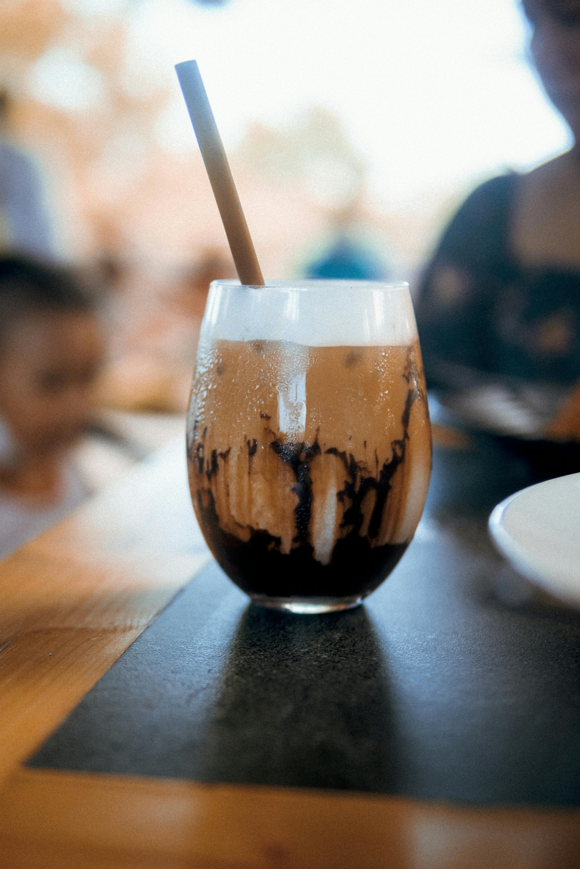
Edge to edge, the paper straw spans 0.8 centimetres.
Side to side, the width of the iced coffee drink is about 8.4 centimetres.
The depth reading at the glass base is 37.0 centimetres.
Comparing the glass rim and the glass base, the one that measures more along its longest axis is the glass rim.
